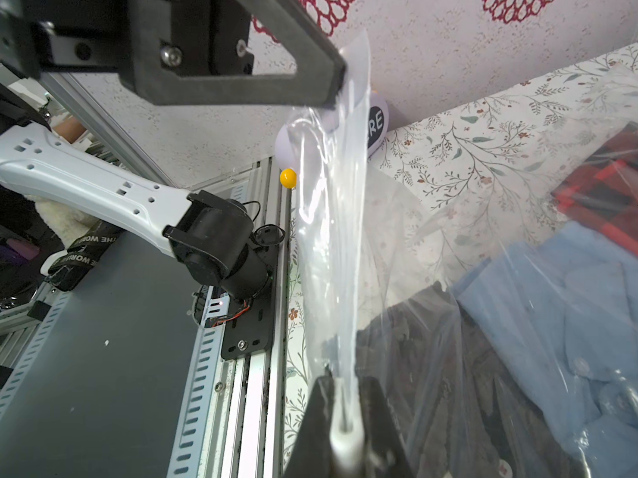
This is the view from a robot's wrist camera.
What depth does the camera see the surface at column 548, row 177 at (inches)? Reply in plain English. From the viewpoint of this photo, the surface at column 548, row 177 is 14.3 inches away.
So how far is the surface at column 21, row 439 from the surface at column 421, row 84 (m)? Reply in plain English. The direct distance between the surface at column 21, row 439 and the surface at column 421, row 84 works out to 0.834 metres.
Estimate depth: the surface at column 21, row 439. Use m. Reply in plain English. The surface at column 21, row 439 is at a depth of 0.459 metres.
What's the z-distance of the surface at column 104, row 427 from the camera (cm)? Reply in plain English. The distance from the camera to the surface at column 104, row 427 is 41.6 centimetres.
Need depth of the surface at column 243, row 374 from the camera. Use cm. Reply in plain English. The z-distance from the camera to the surface at column 243, row 374 is 38.1 centimetres.
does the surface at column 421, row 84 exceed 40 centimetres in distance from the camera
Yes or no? Yes
